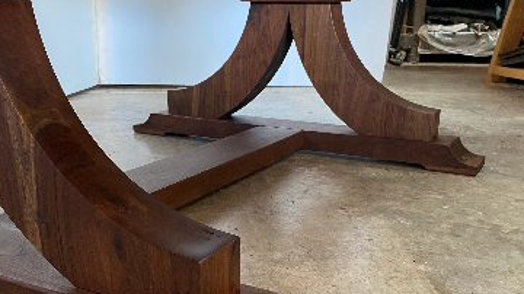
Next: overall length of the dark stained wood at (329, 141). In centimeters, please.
78

